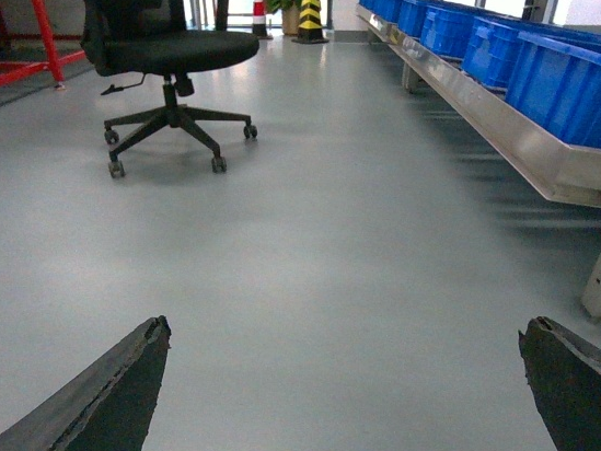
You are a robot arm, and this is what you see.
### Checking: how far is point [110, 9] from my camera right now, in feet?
About 5.0 ft.

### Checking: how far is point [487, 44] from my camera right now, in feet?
About 4.1 ft.

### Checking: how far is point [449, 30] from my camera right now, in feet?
About 5.0 ft.

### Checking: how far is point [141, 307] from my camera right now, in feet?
About 3.1 ft.

